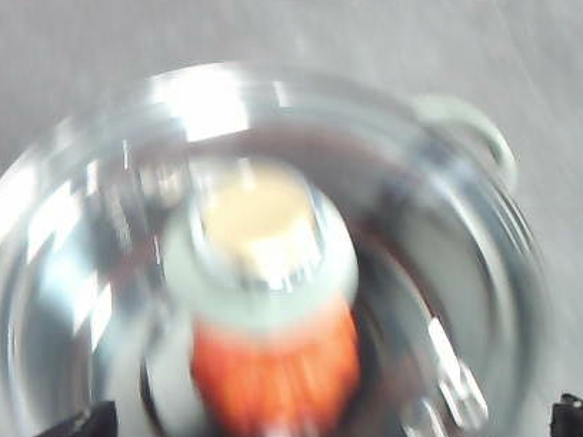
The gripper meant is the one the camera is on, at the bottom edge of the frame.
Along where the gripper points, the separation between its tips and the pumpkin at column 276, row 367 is 0.125 m.
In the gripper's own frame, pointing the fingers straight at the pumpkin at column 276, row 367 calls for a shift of 0.025 m to the left and 0.053 m down.
